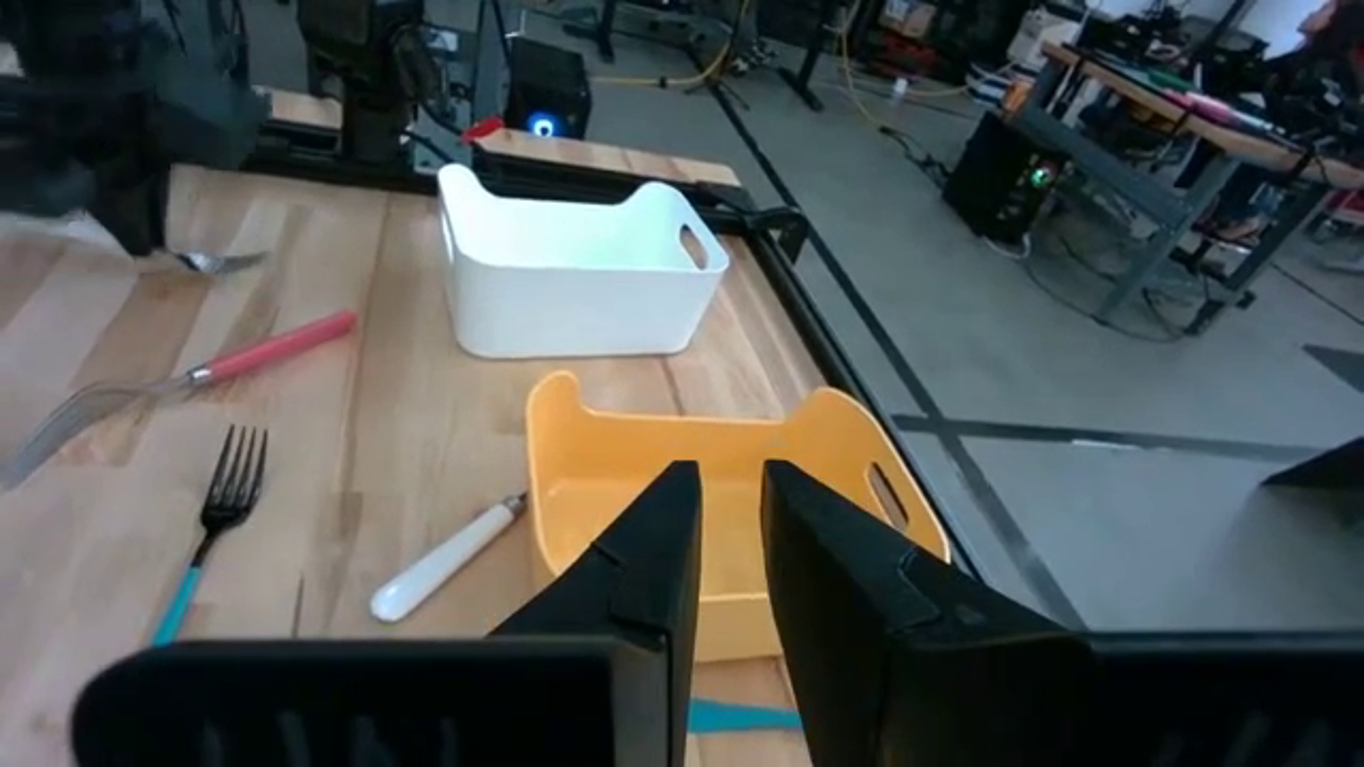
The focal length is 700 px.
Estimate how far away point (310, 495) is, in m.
0.359
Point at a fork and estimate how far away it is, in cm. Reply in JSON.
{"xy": [235, 488], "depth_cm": 34.8}
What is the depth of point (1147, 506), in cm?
202.4
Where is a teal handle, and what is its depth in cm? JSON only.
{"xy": [173, 618], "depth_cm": 29.3}
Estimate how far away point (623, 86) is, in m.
3.855
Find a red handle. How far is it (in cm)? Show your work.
Location: (286, 344)
Opposite edges: (207, 374), (357, 318)
Size in pixels = √((357 − 207)² + (374 − 318)²) = 160 px
True size ≈ 9.4 cm
Distance from the camera = focal length × true size / size in pixels = 700 × 9.4 / 160 = 41.1 cm
